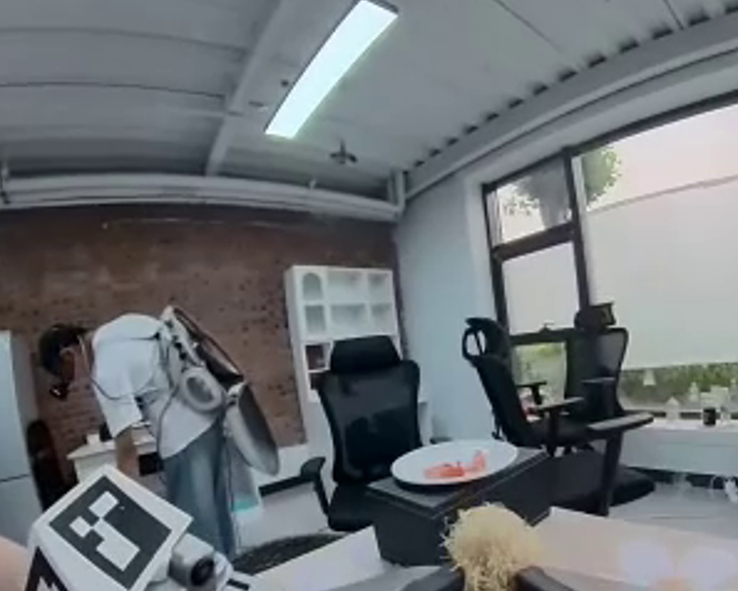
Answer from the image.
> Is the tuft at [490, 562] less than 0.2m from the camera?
yep
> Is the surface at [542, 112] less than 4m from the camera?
yep
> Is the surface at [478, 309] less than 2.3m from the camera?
nope
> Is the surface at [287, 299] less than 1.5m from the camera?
nope
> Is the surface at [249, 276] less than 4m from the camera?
yep
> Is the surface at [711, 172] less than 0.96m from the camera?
nope
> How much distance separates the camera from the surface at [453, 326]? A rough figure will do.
about 3.3m
